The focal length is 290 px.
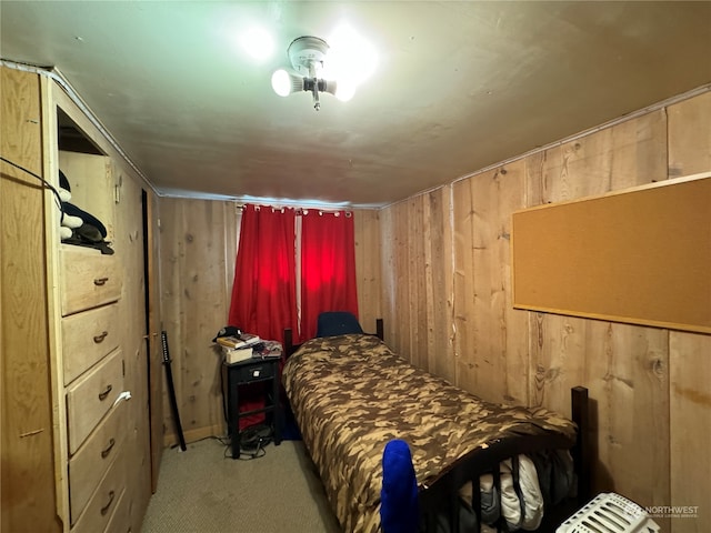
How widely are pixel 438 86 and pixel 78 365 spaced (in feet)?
5.51

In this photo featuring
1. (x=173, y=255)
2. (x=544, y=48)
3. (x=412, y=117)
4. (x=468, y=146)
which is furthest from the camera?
(x=173, y=255)

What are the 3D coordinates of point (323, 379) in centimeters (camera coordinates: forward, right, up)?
(241, -26, -93)

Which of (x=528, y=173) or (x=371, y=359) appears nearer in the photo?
(x=528, y=173)

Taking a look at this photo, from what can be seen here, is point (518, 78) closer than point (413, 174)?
Yes

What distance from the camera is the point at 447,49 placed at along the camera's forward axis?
919 mm

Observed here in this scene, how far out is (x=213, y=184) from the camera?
2467mm

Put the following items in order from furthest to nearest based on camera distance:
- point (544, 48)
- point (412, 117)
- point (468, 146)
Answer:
point (468, 146)
point (412, 117)
point (544, 48)

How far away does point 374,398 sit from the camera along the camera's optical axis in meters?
2.09

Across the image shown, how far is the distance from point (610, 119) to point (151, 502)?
11.9ft

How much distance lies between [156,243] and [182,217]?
0.39m

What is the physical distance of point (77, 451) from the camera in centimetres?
102

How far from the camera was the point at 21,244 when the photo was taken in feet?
2.93

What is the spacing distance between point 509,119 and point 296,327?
2.64 meters

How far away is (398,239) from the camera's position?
10.8 ft

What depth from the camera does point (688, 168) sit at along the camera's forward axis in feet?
4.05

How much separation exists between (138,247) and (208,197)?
1047mm

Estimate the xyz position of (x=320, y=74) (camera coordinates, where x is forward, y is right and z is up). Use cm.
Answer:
(94, -11, 62)

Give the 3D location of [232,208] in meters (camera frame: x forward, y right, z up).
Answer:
(3.01, -1.27, 0.60)

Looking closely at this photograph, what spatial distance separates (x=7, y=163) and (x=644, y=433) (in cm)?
267

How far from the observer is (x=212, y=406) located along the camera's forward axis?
2.91 meters

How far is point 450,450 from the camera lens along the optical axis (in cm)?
138
